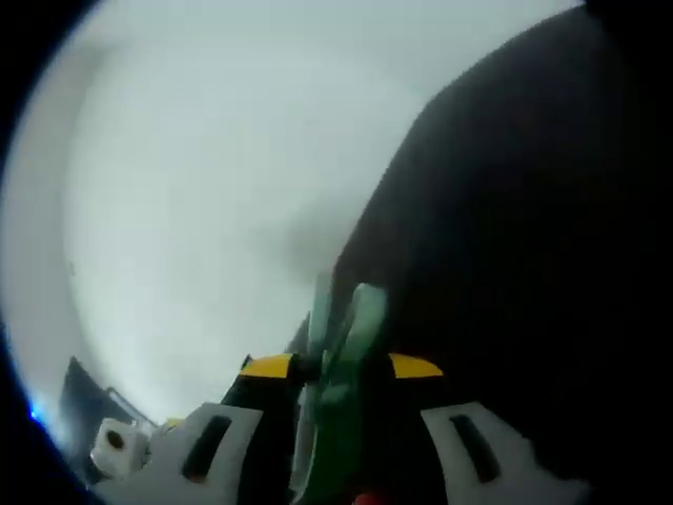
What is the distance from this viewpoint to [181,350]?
717 millimetres

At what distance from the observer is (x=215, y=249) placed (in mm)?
567

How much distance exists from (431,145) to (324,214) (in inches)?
13.16

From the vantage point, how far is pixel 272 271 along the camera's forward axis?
1.944 feet

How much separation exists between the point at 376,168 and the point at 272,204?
271 mm

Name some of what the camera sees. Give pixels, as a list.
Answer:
- black tabletop (526,263)
- white roll (116,444)
- blurred green handle (352,326)

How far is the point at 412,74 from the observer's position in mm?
309

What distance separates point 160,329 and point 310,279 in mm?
732

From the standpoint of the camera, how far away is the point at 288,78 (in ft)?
1.359

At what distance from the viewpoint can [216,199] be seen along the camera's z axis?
0.519 metres

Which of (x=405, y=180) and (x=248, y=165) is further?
(x=248, y=165)

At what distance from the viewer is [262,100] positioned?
43.4cm

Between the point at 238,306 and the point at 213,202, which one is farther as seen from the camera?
the point at 238,306

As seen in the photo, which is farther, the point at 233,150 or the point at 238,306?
the point at 238,306

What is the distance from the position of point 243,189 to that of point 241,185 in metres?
0.013

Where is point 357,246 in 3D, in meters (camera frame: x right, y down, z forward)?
(0.035, -0.016, 0.415)

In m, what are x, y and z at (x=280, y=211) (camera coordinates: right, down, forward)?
(-0.145, -0.109, 0.537)

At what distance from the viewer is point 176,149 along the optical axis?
461mm
